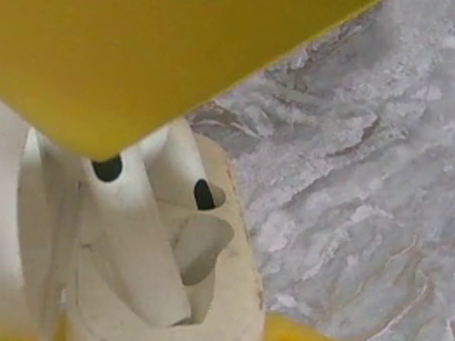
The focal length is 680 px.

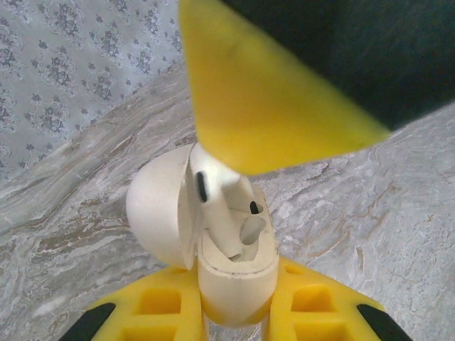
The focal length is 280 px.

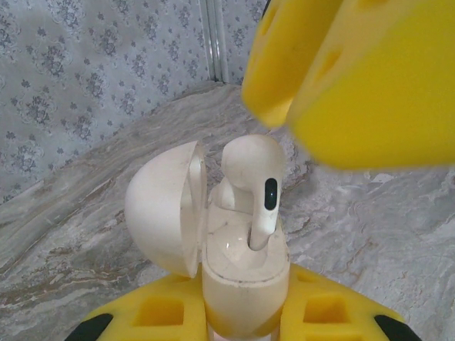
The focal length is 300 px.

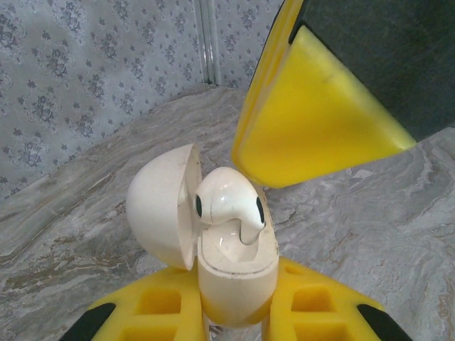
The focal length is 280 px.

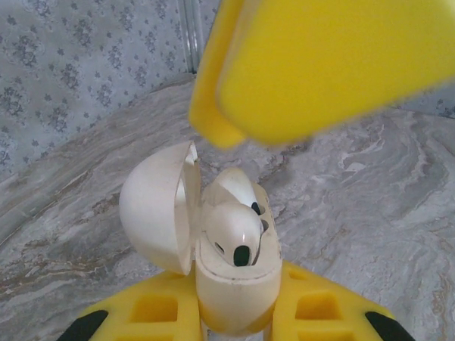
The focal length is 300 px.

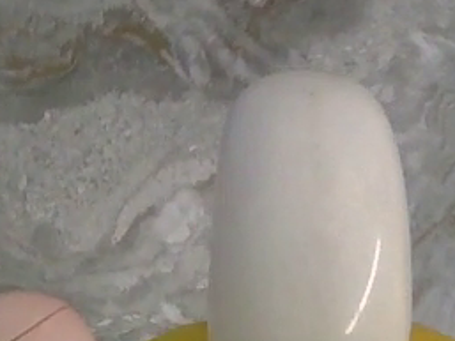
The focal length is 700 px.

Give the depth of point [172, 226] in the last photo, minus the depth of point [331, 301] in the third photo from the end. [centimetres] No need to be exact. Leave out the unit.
21

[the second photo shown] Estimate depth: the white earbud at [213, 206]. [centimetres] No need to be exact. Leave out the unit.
7

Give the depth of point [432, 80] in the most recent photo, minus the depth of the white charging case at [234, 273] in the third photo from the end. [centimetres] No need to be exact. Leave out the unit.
29

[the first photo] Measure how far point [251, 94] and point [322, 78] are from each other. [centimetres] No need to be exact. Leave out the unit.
4

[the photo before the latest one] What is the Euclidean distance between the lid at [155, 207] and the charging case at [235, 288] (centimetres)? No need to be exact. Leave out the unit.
2

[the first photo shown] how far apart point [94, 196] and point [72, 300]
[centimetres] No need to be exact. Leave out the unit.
1

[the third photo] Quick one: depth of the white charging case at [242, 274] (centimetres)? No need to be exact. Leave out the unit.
6

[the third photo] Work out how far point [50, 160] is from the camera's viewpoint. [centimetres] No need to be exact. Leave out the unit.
56

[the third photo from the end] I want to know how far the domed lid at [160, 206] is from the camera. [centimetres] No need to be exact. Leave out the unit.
6

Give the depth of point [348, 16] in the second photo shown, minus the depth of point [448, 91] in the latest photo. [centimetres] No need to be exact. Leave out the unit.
-32

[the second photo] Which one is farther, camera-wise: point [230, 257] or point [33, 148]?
point [33, 148]

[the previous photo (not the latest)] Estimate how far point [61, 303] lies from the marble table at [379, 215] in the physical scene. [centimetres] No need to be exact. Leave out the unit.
39

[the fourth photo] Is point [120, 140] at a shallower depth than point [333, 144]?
Nope

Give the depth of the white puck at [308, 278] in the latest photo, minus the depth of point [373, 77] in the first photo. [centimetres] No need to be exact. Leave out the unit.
-34

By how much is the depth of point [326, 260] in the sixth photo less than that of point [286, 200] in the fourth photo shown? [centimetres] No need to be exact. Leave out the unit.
36

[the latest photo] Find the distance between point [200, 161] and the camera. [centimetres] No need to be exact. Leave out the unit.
29

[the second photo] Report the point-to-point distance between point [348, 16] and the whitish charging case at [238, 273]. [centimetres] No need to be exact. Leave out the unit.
5

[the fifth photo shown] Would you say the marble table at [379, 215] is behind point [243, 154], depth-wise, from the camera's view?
Nope

